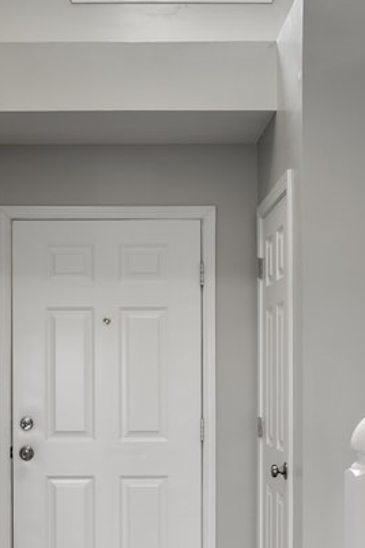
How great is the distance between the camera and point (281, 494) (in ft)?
12.7

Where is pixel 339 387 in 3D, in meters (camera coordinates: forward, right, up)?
(3.47, 0.54, -0.39)

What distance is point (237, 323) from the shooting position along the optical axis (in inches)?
181

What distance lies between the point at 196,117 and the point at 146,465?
1.60 metres

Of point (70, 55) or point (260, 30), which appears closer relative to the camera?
point (70, 55)

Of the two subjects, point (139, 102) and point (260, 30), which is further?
point (260, 30)

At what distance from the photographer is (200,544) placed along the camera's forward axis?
4.55m

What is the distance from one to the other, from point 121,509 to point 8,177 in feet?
5.26

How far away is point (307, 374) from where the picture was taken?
136 inches

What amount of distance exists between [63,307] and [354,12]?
1.88 meters

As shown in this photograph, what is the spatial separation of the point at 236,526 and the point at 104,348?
3.31 ft

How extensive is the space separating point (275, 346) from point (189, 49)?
124 cm

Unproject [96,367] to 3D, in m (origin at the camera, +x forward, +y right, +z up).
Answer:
(4.56, -0.40, -0.43)

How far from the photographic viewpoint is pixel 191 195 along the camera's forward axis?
15.1ft

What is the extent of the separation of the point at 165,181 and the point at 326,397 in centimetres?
153

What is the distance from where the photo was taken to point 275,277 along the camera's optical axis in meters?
4.07

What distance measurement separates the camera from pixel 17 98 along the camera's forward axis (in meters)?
3.94

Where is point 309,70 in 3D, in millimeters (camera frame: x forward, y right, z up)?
(3492, 436, 702)

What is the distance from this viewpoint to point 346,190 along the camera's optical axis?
3.50 meters

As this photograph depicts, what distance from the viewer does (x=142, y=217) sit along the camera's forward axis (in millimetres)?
4574
